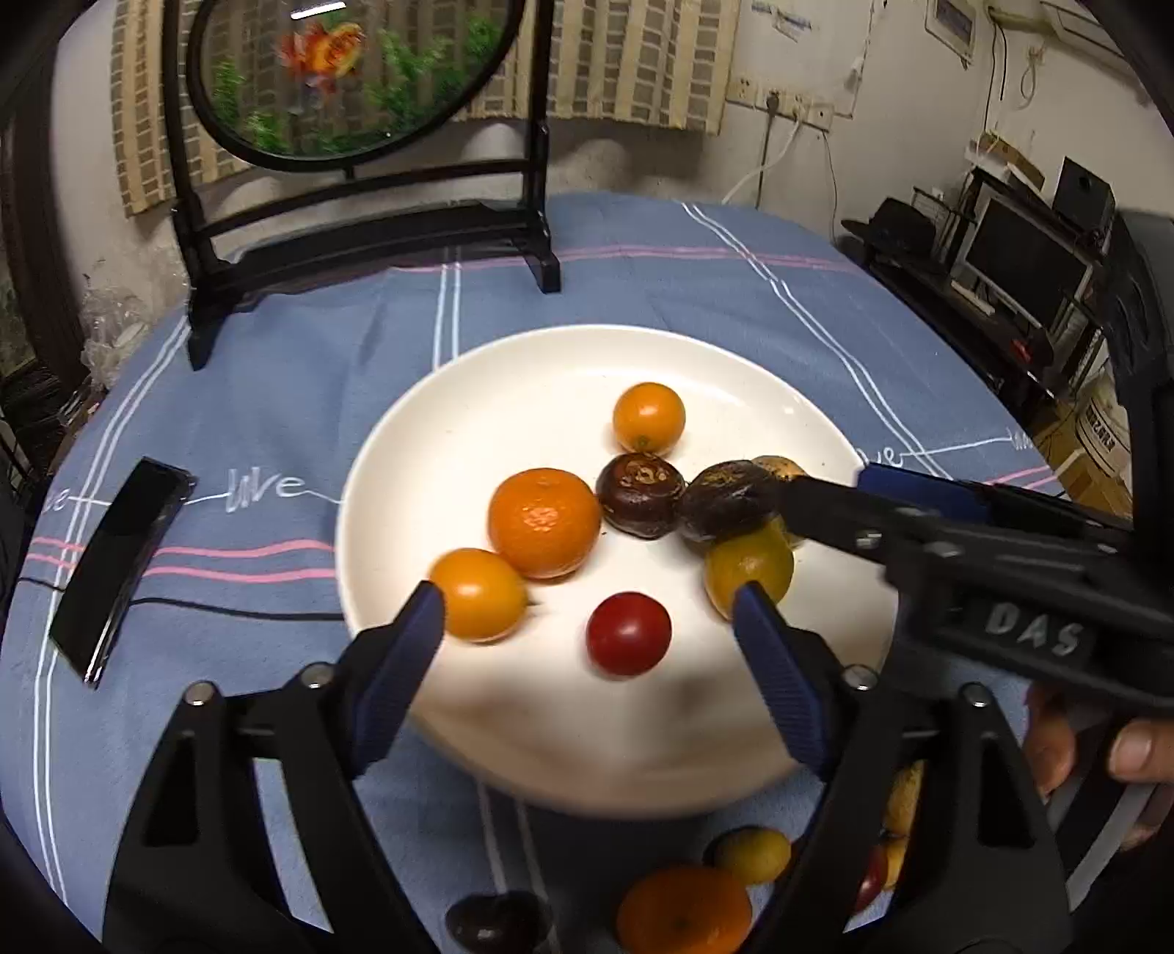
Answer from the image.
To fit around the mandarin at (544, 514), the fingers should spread 4.4cm.
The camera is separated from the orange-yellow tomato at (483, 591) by 15.2cm.
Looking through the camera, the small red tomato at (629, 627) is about 15.0cm away.
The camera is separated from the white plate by 14.6cm.
